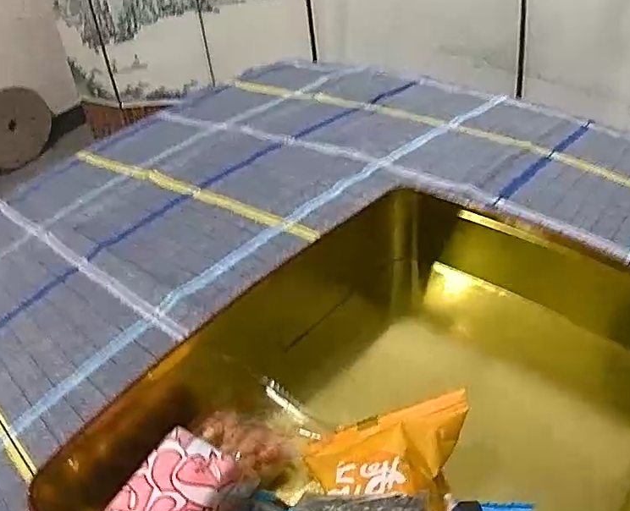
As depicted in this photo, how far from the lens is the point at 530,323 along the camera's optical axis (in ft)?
0.815

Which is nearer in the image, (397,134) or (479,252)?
(479,252)

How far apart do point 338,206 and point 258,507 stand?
280 millimetres

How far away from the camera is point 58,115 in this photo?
108.68 inches

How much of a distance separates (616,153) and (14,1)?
3015mm

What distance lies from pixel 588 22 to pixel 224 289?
88.2 centimetres

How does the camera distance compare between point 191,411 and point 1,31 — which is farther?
point 1,31

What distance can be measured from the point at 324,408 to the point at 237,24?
4.534 feet

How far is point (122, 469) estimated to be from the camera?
17.9 cm

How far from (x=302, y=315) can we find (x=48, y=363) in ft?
0.507

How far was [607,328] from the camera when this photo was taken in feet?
0.744

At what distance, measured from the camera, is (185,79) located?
165.9 centimetres

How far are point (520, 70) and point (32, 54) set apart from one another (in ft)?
8.697

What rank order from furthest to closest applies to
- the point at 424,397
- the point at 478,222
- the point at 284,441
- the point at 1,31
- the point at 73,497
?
the point at 1,31 → the point at 478,222 → the point at 424,397 → the point at 284,441 → the point at 73,497

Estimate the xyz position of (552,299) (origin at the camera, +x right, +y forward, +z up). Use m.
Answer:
(0.120, 0.245, -0.018)

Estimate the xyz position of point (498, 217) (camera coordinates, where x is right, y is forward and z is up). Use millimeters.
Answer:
(90, 249, 21)

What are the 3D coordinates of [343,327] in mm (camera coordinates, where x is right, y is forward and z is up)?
(14, 263, -37)

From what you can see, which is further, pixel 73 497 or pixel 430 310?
pixel 430 310

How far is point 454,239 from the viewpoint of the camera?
10.70 inches

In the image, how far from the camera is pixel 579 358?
226 millimetres

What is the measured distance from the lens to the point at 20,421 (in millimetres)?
237

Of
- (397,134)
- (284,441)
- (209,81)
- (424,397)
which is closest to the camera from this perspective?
(284,441)

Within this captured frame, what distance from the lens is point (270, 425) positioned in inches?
7.98
